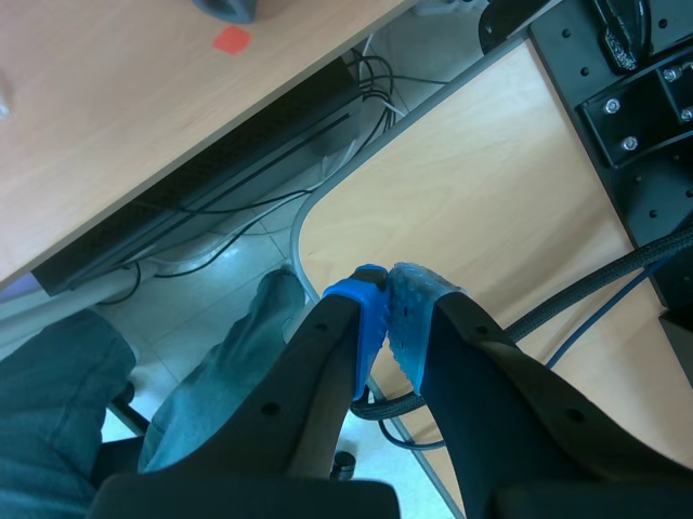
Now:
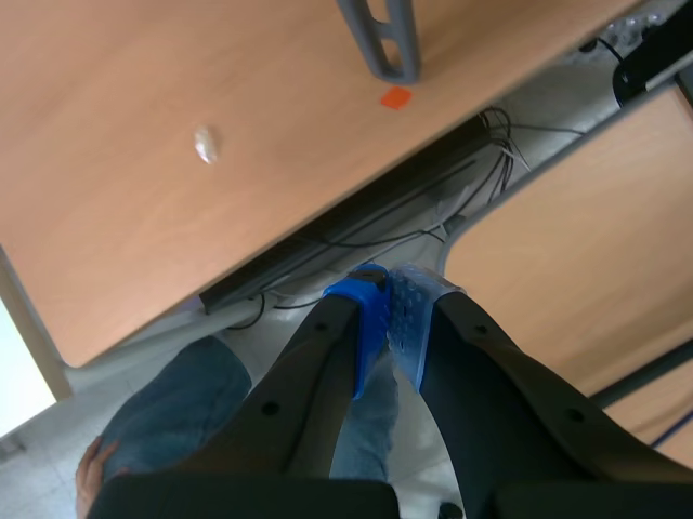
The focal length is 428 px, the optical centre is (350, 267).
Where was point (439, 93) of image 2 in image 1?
[282, 36]
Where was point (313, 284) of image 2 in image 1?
[197, 249]
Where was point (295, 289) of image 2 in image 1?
[176, 255]
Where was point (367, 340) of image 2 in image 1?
on the gripper
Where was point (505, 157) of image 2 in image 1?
[387, 110]
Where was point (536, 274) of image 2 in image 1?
[395, 244]
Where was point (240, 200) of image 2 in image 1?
[49, 167]
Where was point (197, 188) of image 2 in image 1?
out of view
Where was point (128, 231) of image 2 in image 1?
out of view
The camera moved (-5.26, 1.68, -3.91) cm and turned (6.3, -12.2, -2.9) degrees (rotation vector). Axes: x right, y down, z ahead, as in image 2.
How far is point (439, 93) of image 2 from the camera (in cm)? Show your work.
In image 1: (282, 36)
Lens distortion: small
Corrected for the turn = (282, 36) rotated by (-6.3, 12.2, 2.9) degrees = (385, 95)
Shift in x = 385 - 439 = -54 px
Pixels from centre = 385 - 350 = 35 px
Depth = (focal length * move right - pixels from centre * move ahead) / shift = (428 * (-5.26) - 35 * (-3.91)) / (-54) = (-2251.28 - (-136.85)) / (-54) = -2114.43 / (-54) = 39.2 cm
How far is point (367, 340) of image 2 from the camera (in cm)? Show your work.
In image 1: it moves with the camera, so can't triangulate
Depth: about 11.3 cm
